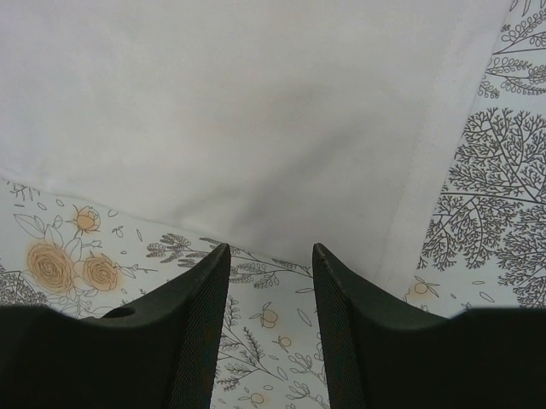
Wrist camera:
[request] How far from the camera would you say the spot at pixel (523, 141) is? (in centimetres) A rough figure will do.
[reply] 15 cm.
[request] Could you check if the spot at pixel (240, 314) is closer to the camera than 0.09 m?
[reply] No.
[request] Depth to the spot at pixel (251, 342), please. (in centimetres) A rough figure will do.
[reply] 22 cm.
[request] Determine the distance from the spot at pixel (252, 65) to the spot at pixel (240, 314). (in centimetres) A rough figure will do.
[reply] 15 cm.
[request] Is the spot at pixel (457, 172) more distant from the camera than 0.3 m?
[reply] No.
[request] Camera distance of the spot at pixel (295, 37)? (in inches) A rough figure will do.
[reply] 6 in.
